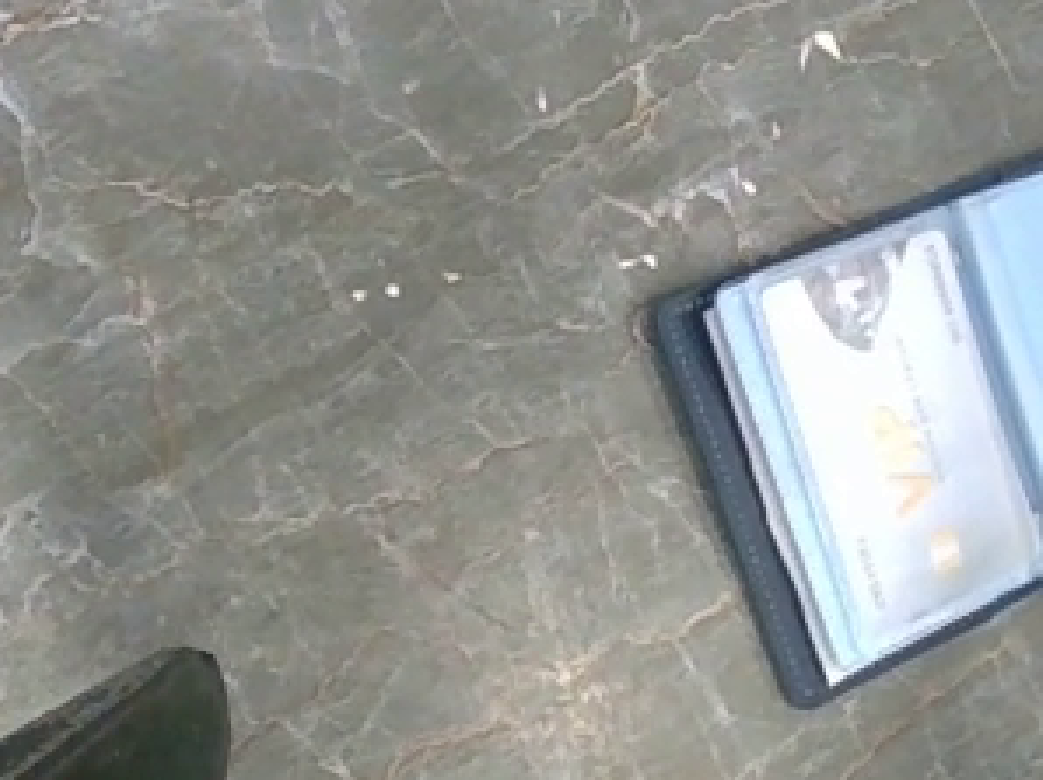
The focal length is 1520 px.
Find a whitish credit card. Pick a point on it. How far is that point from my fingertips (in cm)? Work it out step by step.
Where the fingertips would meet: at (655, 677), depth ≈ 14.9 cm
Whitish credit card: at (873, 341), depth ≈ 36.0 cm
Ahead = object depth − fingertip depth = 36.0 − 14.9 = 21.1 cm
Right of the fingertips ≈ 4.9 cm
Down from the fingertips ≈ -5.3 cm
Distance = √(ahead² + right² + down²) = √(21.1² + 4.9² + (-5.3)²) = 22.3 cm
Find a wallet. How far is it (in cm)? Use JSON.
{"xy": [964, 379], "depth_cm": 37.1}
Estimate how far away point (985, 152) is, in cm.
38.6
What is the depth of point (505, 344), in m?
0.339
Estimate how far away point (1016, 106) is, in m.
0.390
